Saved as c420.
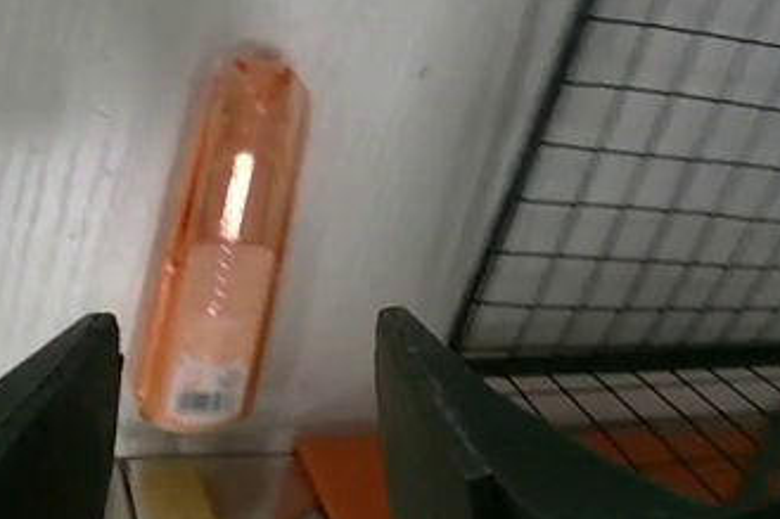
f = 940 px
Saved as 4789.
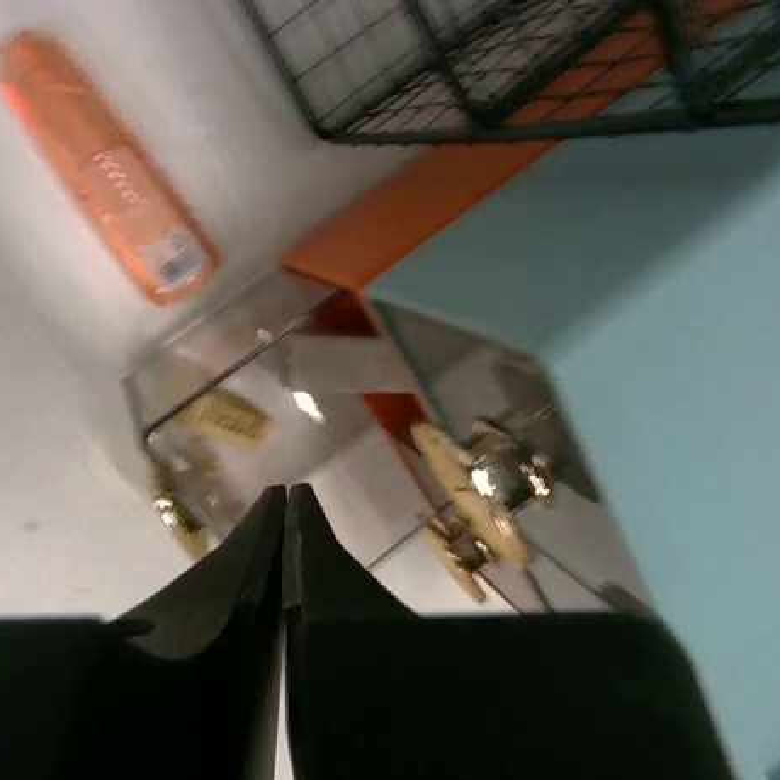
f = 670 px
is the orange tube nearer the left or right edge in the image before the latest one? Left.
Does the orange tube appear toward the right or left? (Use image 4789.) Left.
